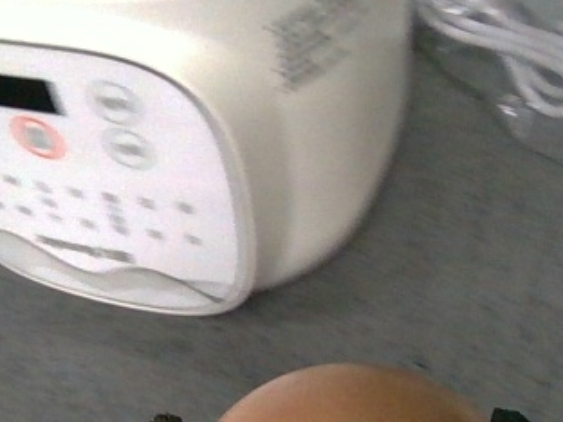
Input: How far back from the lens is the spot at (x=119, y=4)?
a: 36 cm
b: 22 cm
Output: b
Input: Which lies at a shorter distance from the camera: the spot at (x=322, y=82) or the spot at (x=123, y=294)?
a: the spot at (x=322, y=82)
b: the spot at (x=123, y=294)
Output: a
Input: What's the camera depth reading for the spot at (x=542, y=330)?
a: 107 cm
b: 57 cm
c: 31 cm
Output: c
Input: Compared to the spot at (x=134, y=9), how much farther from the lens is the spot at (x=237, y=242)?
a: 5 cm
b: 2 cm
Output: a
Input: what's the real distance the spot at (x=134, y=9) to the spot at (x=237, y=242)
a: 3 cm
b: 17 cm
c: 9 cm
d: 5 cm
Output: c
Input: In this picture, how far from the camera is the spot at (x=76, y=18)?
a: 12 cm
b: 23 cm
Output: b
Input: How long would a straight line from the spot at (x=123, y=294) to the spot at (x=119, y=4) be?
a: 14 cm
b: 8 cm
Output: a
